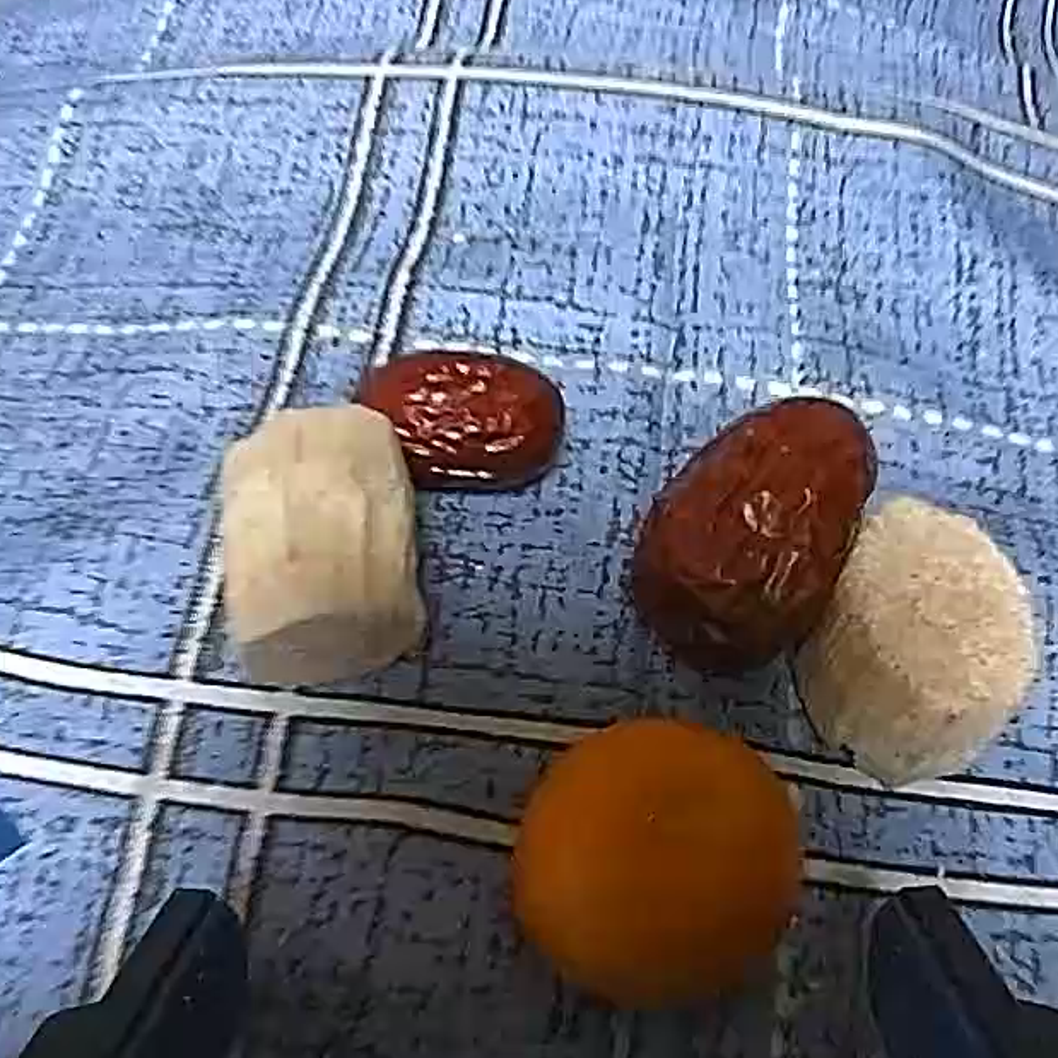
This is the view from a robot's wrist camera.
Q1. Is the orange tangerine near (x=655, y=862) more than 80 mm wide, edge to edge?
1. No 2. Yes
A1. 1

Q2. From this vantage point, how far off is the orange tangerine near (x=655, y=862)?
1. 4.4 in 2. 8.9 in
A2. 1

